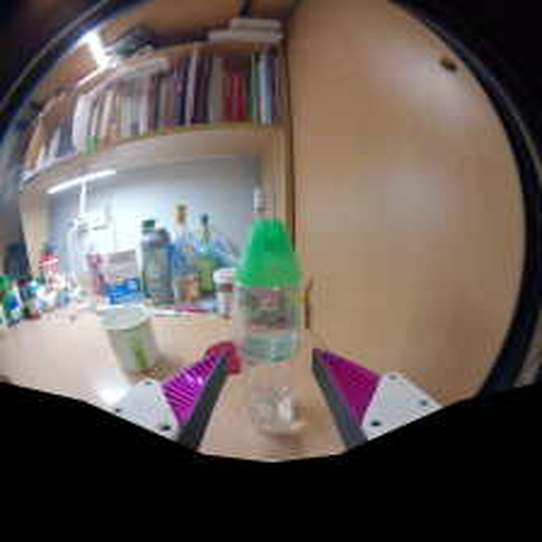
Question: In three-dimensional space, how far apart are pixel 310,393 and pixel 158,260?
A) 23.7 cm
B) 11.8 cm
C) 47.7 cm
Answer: C)

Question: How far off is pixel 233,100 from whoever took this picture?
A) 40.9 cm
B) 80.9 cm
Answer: A)

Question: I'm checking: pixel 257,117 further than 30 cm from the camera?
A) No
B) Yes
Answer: B)

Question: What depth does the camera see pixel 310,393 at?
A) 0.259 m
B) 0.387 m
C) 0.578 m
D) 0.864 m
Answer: A)

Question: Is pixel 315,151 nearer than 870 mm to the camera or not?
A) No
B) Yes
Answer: B)

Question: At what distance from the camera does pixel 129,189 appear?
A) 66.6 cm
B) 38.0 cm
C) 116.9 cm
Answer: A)

